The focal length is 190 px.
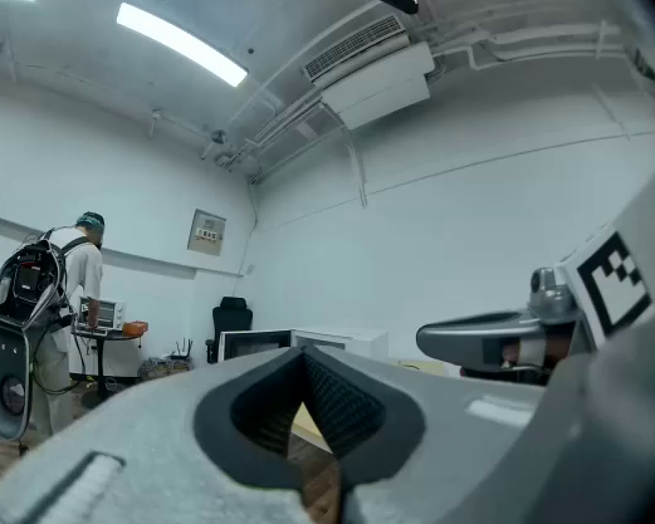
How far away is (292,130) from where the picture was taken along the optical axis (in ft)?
6.461

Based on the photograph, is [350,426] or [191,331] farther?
[191,331]

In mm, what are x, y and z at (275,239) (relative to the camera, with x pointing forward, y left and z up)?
(2409, 674, 298)

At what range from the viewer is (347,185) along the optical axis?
1898mm

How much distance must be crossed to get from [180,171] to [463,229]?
3059 mm

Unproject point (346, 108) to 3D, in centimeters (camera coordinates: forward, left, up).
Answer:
(148.2, -21.6, 142.4)

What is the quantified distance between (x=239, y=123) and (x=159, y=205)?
144.1 centimetres

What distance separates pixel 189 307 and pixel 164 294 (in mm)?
351

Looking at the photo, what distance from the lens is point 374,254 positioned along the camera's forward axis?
1.636m

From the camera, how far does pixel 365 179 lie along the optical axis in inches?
71.46

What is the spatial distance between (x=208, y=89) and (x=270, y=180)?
154.4 cm

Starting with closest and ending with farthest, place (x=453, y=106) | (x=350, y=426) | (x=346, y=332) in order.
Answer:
(x=350, y=426), (x=346, y=332), (x=453, y=106)

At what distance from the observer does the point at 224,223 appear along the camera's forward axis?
2.375 m

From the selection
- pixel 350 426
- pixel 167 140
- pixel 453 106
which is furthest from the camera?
pixel 167 140

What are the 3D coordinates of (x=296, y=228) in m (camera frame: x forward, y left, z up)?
(2.229, 0.374, 0.410)

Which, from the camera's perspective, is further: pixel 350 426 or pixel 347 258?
pixel 347 258

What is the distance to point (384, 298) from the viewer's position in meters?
1.525

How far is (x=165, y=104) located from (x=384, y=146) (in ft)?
8.438

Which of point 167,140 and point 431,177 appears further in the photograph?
point 167,140

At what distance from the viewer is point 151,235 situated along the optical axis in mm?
1585

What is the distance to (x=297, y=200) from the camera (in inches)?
90.22

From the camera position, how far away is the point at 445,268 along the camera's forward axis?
1.298m

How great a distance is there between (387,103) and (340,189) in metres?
0.963
